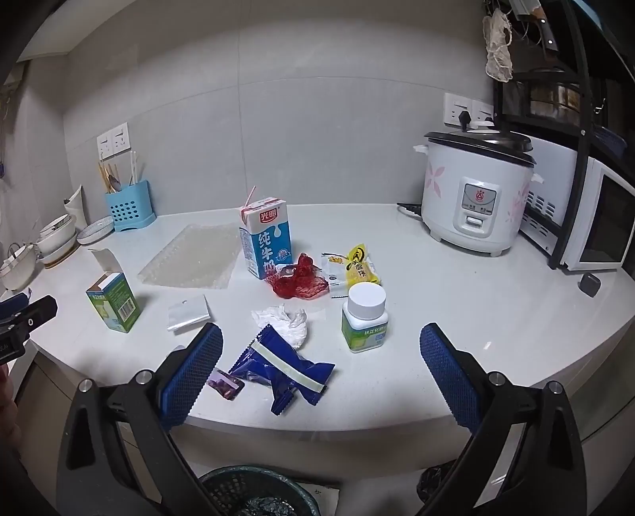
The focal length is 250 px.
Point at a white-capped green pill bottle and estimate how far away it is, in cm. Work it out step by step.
Pixel: (364, 318)
Endpoints: (342, 317), (388, 317)
Size in the image = 388 - 342 = 46 px
Physical size ≈ 4.5 cm
Depth = focal length × physical size / size in the image = 250 × 4.5 / 46 = 24.5 cm
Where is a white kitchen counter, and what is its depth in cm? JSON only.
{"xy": [457, 302], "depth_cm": 30.7}
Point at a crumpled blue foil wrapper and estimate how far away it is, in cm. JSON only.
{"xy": [284, 371], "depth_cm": 20.0}
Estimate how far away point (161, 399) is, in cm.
5.5
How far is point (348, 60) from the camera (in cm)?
43.7
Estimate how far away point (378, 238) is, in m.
0.47
